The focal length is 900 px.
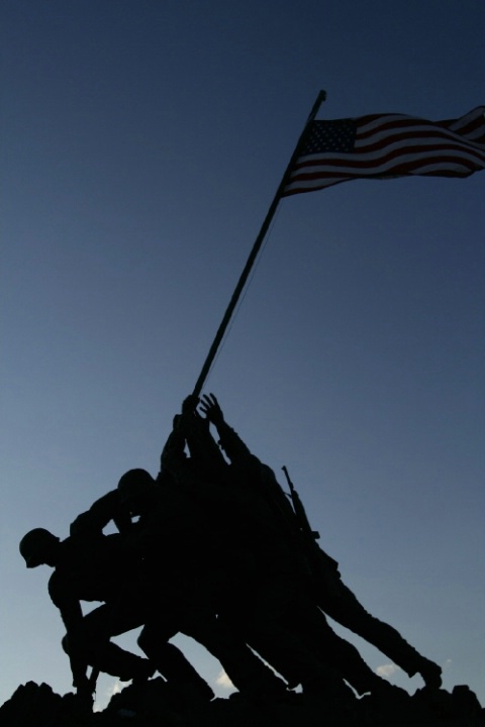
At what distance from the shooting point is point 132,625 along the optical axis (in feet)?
29.9

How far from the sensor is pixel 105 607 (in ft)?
29.7

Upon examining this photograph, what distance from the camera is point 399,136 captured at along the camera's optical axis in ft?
41.5

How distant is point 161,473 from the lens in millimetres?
10469

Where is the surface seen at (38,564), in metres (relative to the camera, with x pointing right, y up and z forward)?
(-2.05, -2.03, 9.08)

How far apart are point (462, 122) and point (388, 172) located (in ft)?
5.47

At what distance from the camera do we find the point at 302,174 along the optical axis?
12398 mm

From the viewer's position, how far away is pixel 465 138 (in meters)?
12.9

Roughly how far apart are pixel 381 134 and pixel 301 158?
1.17 metres

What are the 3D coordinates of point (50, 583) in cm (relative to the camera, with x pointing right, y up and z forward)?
(-191, -219, 897)

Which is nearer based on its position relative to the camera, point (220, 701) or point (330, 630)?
point (220, 701)

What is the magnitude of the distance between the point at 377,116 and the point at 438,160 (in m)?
1.13

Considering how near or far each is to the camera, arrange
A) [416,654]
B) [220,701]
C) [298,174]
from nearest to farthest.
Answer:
[220,701]
[416,654]
[298,174]

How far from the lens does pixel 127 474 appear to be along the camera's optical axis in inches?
365

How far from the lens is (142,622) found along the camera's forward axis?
361 inches

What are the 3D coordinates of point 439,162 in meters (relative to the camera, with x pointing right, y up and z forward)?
(2.72, 2.79, 12.49)

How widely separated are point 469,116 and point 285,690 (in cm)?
859

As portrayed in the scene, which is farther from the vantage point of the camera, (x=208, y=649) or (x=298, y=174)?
(x=298, y=174)

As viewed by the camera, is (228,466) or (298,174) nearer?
(228,466)

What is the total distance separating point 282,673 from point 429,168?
23.3 ft

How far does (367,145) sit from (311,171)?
0.90 metres

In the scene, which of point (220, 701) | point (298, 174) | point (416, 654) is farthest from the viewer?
point (298, 174)

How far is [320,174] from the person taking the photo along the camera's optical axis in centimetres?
1230
